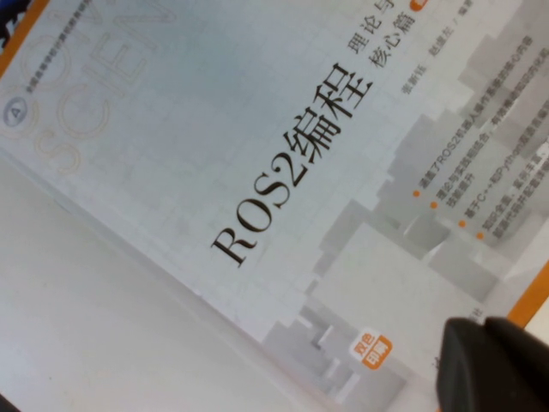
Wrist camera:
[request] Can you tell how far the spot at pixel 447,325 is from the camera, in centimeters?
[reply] 11.3 cm
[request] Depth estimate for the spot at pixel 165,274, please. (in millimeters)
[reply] 244 mm
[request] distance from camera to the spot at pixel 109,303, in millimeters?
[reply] 311 mm
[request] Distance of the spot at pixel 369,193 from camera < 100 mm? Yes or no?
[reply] No
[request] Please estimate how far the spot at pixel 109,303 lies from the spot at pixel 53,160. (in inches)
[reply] 3.9 in
